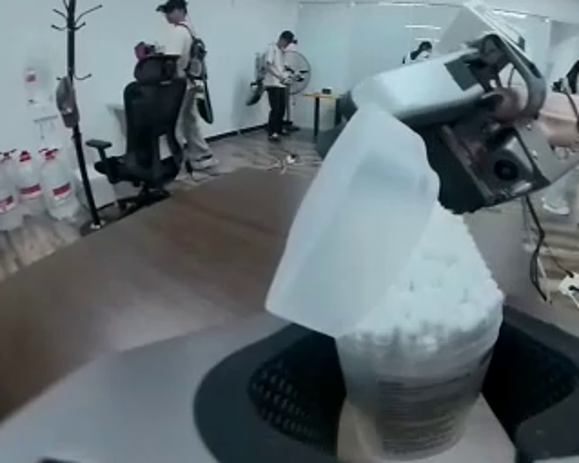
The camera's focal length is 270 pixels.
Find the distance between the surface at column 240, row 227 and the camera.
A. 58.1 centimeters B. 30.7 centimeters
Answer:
A.
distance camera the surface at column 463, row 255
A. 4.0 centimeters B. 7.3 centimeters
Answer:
B.
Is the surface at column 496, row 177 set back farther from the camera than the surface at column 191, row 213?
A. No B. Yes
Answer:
A.
